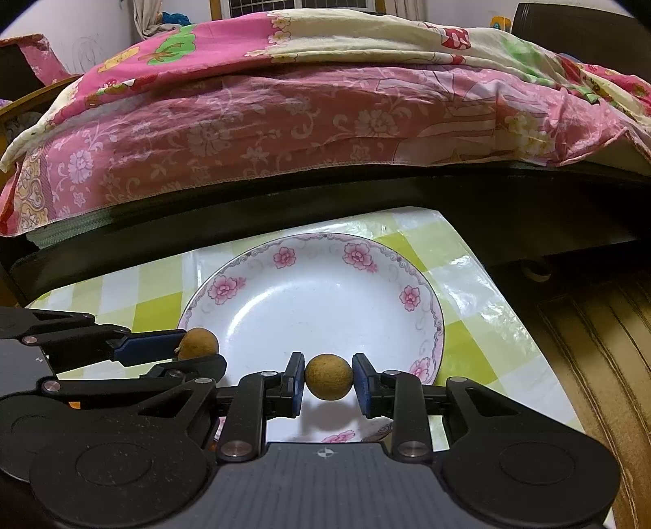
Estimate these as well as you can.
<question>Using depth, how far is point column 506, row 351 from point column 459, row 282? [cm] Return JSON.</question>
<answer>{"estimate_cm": 7.3}</answer>
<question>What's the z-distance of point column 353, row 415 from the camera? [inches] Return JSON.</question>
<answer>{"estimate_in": 6.6}</answer>
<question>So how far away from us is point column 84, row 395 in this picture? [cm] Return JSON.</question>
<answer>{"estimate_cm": 7.7}</answer>
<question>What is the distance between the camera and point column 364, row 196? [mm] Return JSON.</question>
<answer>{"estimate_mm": 302}</answer>
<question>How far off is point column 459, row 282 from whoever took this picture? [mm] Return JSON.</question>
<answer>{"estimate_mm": 237}</answer>
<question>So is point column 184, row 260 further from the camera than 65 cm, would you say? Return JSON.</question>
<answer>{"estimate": false}</answer>
